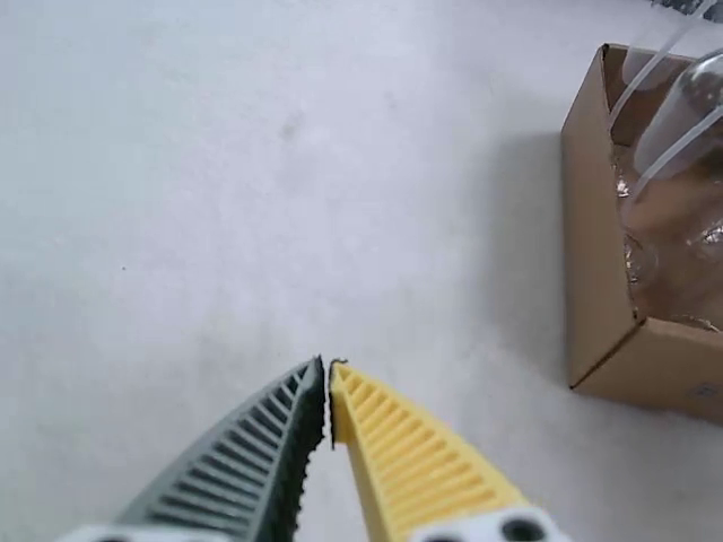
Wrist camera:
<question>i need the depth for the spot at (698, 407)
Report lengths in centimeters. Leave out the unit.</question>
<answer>18.6</answer>
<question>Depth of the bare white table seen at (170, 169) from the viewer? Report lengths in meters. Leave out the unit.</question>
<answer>0.241</answer>
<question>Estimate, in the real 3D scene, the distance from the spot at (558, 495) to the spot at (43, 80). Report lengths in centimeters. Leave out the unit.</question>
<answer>30.9</answer>
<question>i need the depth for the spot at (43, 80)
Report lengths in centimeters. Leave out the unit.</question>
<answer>27.0</answer>
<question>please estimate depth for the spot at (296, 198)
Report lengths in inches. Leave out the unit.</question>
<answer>9.4</answer>
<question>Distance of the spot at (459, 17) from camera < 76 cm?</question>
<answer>yes</answer>
